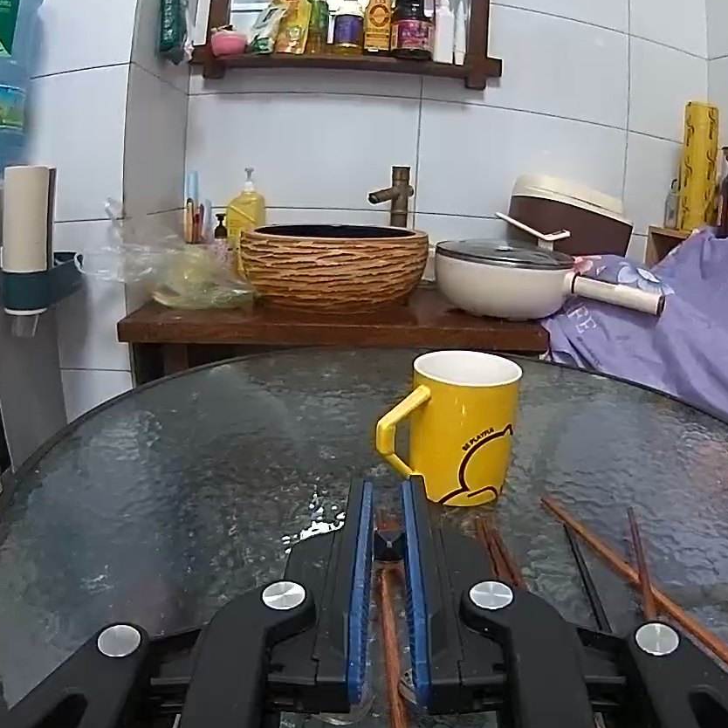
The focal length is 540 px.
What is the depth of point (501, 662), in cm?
6.7
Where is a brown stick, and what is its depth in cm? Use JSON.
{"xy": [611, 559], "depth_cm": 34.0}
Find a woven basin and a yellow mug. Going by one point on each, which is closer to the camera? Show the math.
Woven basin: pixel (296, 264), depth ~ 93.9 cm
Yellow mug: pixel (461, 406), depth ~ 38.7 cm
Comparison: 38.7 < 93.9
Closer: yellow mug
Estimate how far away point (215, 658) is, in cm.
6.3
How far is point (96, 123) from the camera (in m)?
0.832
